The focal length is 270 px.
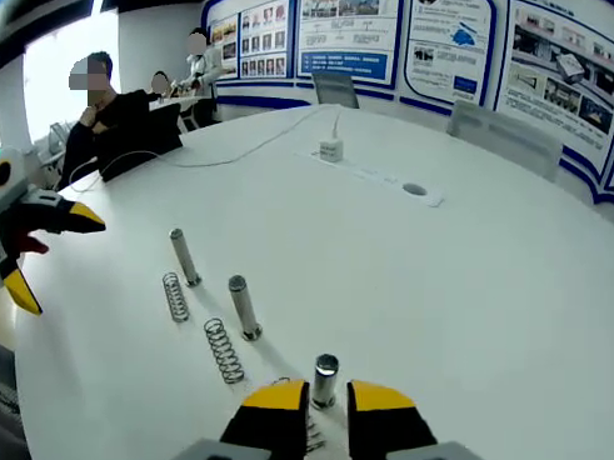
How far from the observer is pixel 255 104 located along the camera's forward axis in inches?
129.64

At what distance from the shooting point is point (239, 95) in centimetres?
345.3

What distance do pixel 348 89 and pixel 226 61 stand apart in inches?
100.63

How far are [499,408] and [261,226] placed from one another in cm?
29.6

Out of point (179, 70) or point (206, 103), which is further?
point (179, 70)

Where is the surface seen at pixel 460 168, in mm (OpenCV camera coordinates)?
(343, -150, 516)

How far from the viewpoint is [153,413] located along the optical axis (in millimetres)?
126

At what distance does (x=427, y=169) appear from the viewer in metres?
0.479

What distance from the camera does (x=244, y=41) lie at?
289.2cm

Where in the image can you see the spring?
(313, 431)

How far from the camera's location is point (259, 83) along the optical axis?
3.058 m

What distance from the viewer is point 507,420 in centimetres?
11.0

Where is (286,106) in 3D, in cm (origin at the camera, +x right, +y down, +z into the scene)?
(-25.9, -147.9, 291.9)

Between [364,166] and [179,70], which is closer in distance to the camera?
[364,166]

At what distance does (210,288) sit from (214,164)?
32.6 cm

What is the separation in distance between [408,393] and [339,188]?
300 mm

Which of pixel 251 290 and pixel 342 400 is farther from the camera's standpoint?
pixel 251 290

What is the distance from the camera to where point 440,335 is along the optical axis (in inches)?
7.14
